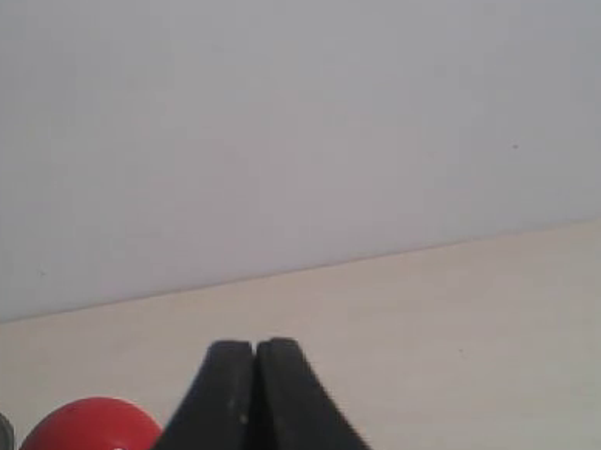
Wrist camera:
**Which gripper-frame move puts the fingers right at the red button? Tell me briefly.**
Move the gripper 0.084 m left, 0.202 m down and 0.239 m forward.

